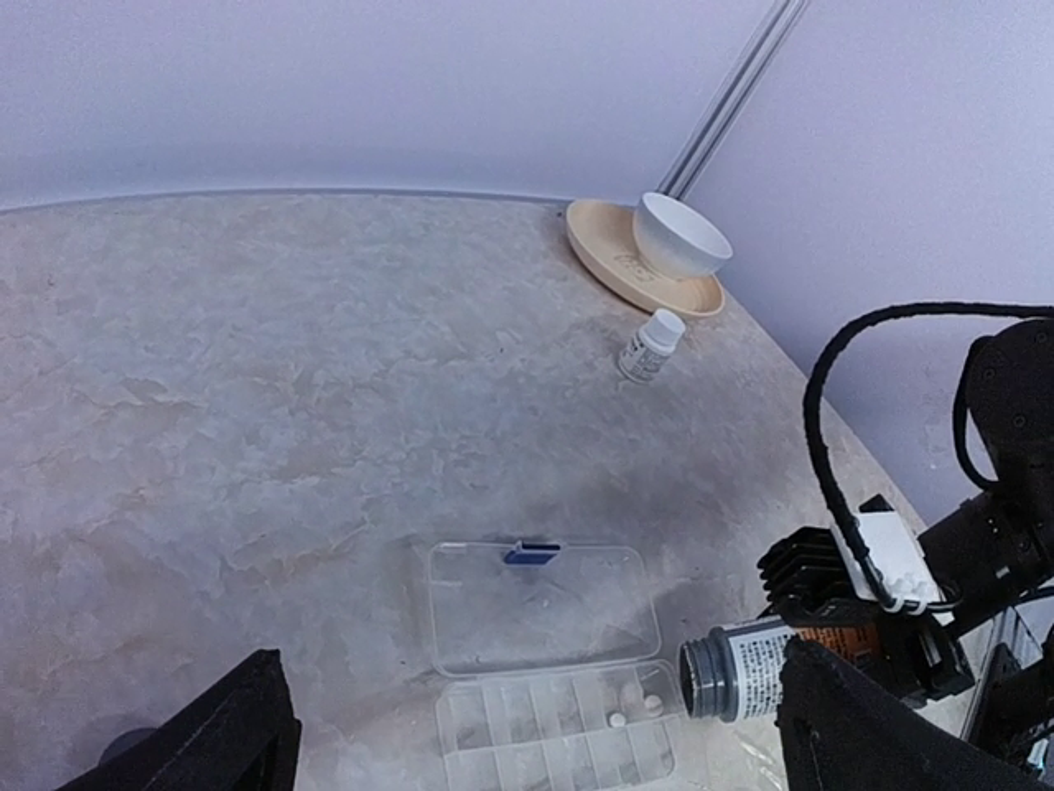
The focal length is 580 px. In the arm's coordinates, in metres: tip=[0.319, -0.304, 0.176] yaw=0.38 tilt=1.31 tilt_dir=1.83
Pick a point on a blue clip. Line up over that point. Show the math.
Blue clip: at (529, 552)
Where the gripper would land: below the picture
Offset right in the picture ~ 0.069 m
Offset up in the picture ~ 0.134 m
Picture right, in the arm's axes = (cos(yaw), sin(yaw)) = (cos(0.38), sin(0.38)) = (0.929, 0.371)
Picture up, in the arm's axes = (-sin(yaw), cos(yaw)) = (-0.371, 0.929)
Move = offset right * picture right + offset up * picture up = 0.069 * (0.929, 0.371) + 0.134 * (-0.371, 0.929) = (0.014, 0.150) m
New position = tip + move = (0.319, -0.304) + (0.014, 0.150) = (0.333, -0.154) m
Length of the move = sqrt(0.014**2 + 0.150**2) = 0.151 m
Lined up before moving (within 0.02 m)? 0.151 >= 0.02, so no
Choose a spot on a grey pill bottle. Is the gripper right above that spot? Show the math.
Grey pill bottle: at (730, 668)
Where the gripper would land: below the picture
Offset right in the picture ~ 0.151 m
Offset up in the picture ~ 0.057 m
Picture right, in the arm's axes = (cos(yaw), sin(yaw)) = (cos(0.38), sin(0.38)) = (0.929, 0.371)
Picture up, in the arm's axes = (-sin(yaw), cos(yaw)) = (-0.371, 0.929)
Move = offset right * picture right + offset up * picture up = 0.151 * (0.929, 0.371) + 0.057 * (-0.371, 0.929) = (0.119, 0.109) m
New position = tip + move = (0.319, -0.304) + (0.119, 0.109) = (0.438, -0.195) m
Length of the move = sqrt(0.119**2 + 0.109**2) = 0.161 m
Lined up (within 0.02 m)? 0.161 >= 0.02, so no
